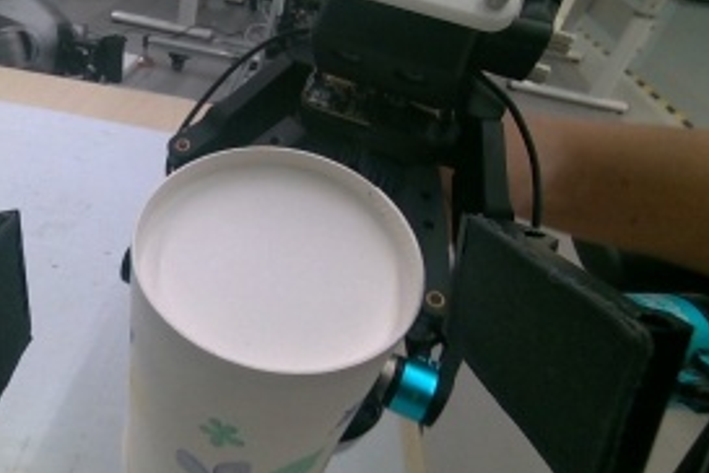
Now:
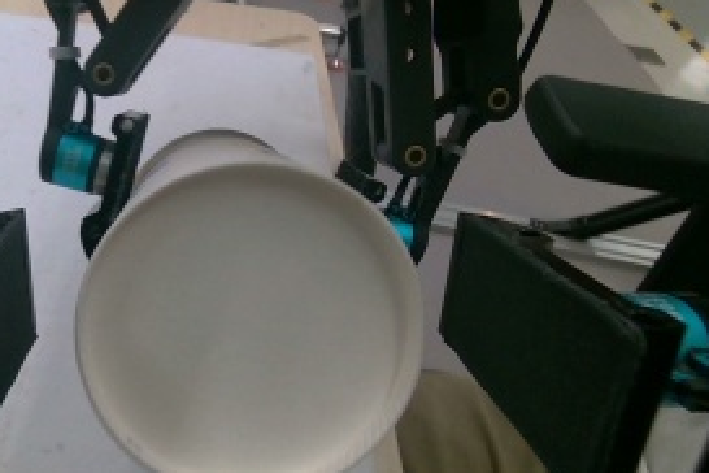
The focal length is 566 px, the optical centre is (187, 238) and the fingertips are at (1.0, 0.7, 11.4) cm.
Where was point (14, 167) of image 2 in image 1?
[79, 258]
